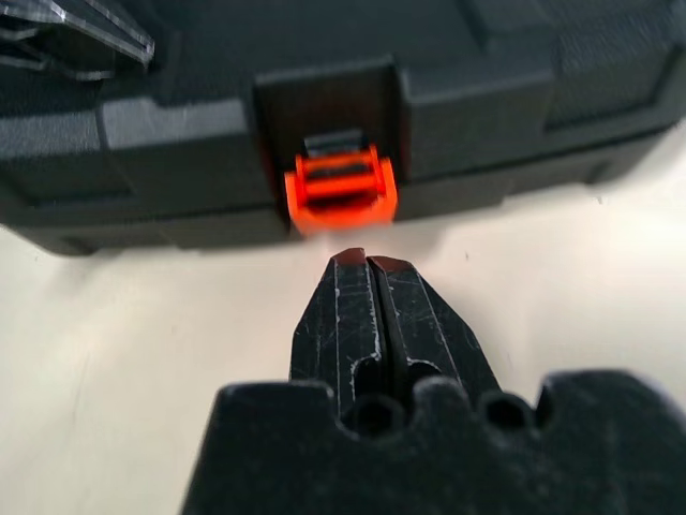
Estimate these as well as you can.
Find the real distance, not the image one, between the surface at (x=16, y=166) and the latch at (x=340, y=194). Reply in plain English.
The estimated distance from the latch at (x=340, y=194) to the surface at (x=16, y=166) is 7.9 cm.

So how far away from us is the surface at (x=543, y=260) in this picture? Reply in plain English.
Relative to the camera, the surface at (x=543, y=260) sits at a depth of 12.4 cm.

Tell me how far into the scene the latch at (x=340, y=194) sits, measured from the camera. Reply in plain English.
The depth of the latch at (x=340, y=194) is 10.8 cm.

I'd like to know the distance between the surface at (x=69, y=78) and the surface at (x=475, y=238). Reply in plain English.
The 3D distance between the surface at (x=69, y=78) and the surface at (x=475, y=238) comes to 11.8 cm.

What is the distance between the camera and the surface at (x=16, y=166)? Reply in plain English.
The estimated depth of the surface at (x=16, y=166) from the camera is 10.2 cm.

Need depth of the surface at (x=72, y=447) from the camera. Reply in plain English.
From the viewpoint of this photo, the surface at (x=72, y=447) is 11.4 cm away.

